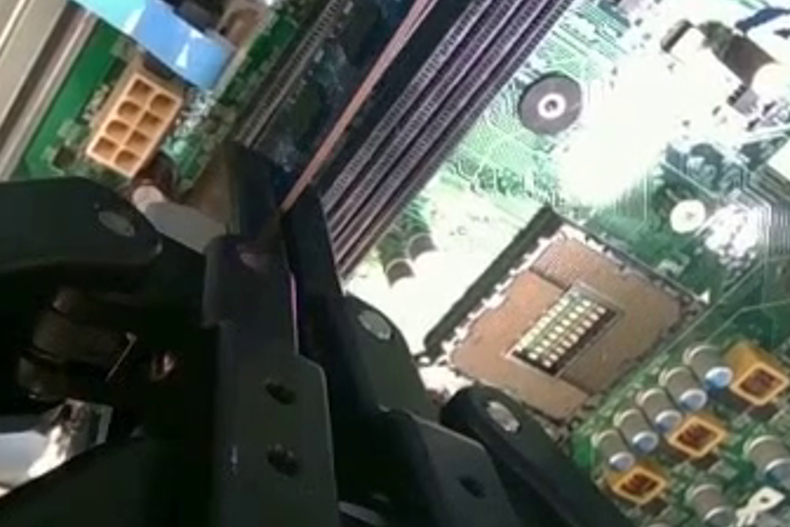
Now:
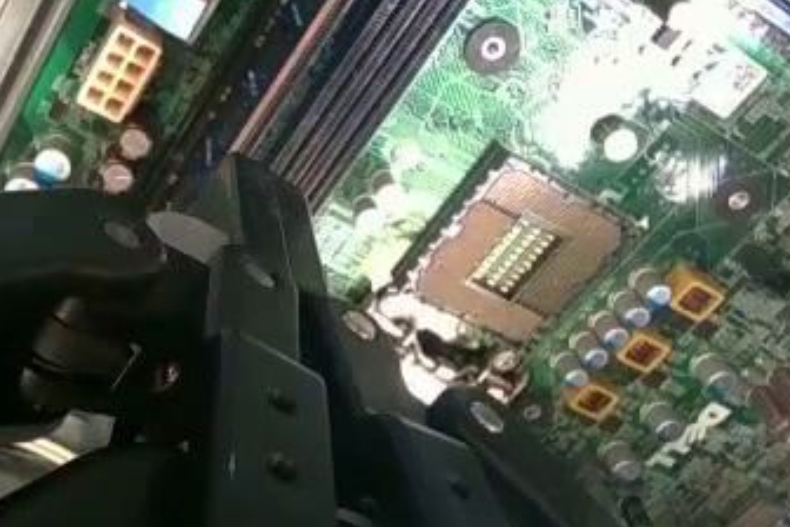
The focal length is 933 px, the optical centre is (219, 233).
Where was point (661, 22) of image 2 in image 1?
[741, 82]
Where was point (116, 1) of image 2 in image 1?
[132, 44]
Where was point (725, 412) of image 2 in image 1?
[778, 497]
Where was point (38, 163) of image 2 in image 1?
hidden
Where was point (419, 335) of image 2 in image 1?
hidden
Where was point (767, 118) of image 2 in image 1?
out of view
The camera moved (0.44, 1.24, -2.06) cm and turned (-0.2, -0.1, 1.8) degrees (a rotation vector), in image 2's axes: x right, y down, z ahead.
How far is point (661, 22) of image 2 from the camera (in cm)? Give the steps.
Same point in image 1: (741, 82)
Lens distortion: small
Without the rotation = (741, 82) rotated by (0.2, 0.1, -1.8) degrees = (738, 62)
Parallax in x = 738 − 661 = 77 px
Pixels from centre = 738 − 219 = 519 px
Depth = (focal length × move right − pixels from centre × move ahead) ÷ parallax = (933 × 0.44 − 519 × (-2.06)) ÷ 77 = (410.52 − (-1069.14)) ÷ 77 = 1479.66 ÷ 77 = 19.2 cm
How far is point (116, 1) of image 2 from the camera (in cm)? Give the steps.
Same point in image 1: (132, 44)
Lens distortion: small
Without the rotation = (132, 44) rotated by (0.2, 0.1, -1.8) degrees = (128, 43)
Parallax in y = 43 − 1 = 42 px
Pixels from centre = 43 − 233 = -190 px
Depth = (focal length × move down − pixels from centre × move ahead) ÷ parallax = (933 × 1.24 − (-190) × (-2.06)) ÷ 42 = (1156.92 − 391.4) ÷ 42 = 765.52 ÷ 42 = 18.2 cm
